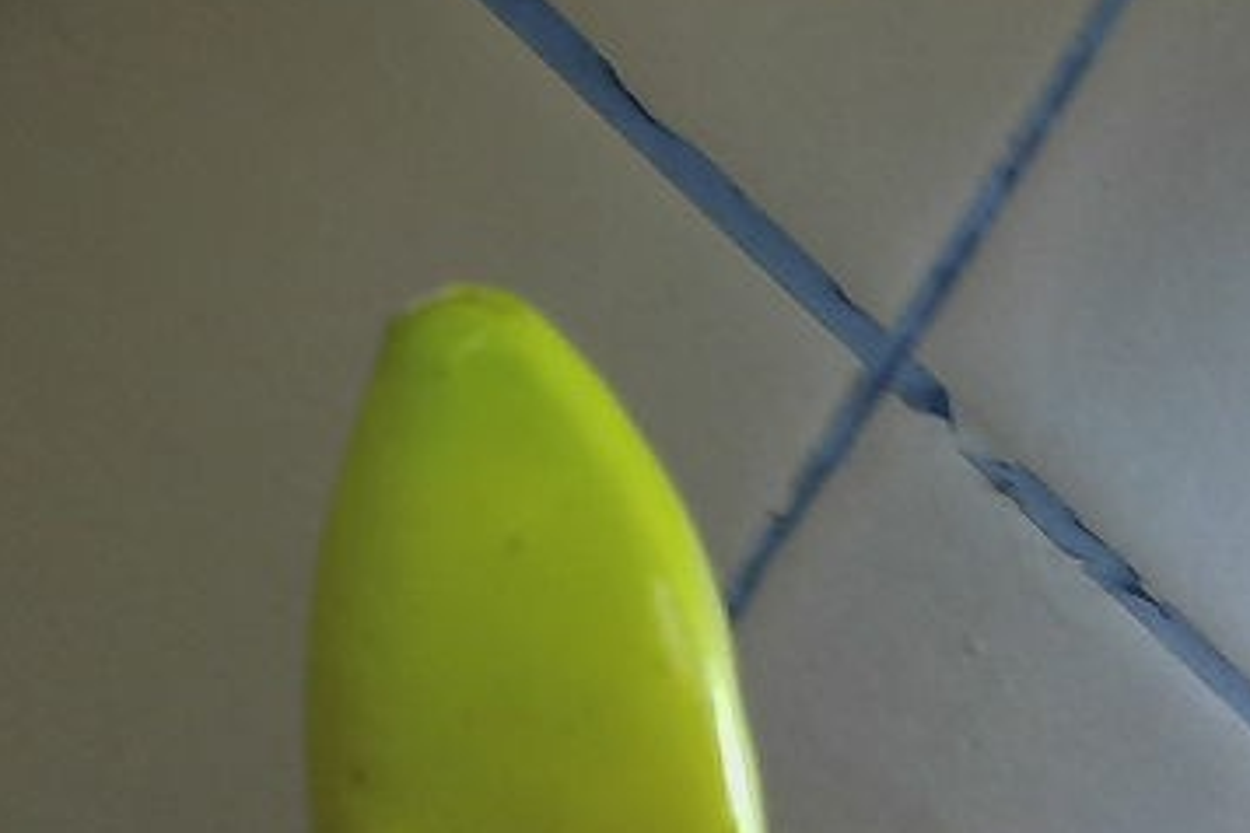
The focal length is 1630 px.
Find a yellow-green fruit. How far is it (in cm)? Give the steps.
Location: (526, 733)
Edge pixels: (314, 665), (730, 645)
Apparent size = sqrt((730 - 314)**2 + (665 - 645)**2) = 416 px
Real size ~ 3.5 cm
Depth = focal length * real size / apparent size = 1630 * 3.5 / 416 = 13.7 cm
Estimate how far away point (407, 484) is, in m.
0.14
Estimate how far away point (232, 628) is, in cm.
33.5
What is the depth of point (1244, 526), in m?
0.48
